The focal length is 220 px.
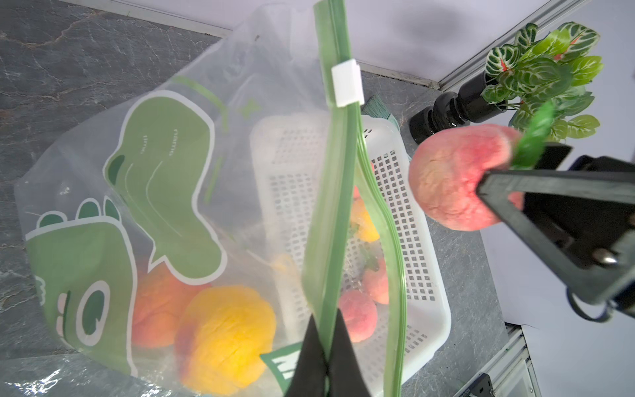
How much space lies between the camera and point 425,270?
0.38 m

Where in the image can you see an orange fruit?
(223, 337)

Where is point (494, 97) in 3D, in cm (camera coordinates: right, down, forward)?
(29.1, -15.3, 37.2)

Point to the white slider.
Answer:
(347, 85)

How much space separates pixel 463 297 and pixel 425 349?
303 mm

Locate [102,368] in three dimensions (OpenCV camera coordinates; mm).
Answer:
(-234, 174, 239)

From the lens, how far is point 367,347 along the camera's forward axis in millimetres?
330

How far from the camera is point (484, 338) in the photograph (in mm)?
555

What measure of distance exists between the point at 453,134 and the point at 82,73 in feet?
1.41

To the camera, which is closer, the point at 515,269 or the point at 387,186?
the point at 387,186

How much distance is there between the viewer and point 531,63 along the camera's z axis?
0.35 meters

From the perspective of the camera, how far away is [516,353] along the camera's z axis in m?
0.60

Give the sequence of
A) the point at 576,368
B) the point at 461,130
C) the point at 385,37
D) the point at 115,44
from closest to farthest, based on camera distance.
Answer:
the point at 461,130, the point at 115,44, the point at 385,37, the point at 576,368

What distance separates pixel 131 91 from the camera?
30.6 cm

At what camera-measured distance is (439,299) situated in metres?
0.36

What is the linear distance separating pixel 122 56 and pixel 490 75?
57.3 cm

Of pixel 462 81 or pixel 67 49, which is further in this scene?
pixel 462 81

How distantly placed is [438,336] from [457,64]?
68.3 cm

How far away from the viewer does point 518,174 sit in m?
0.12
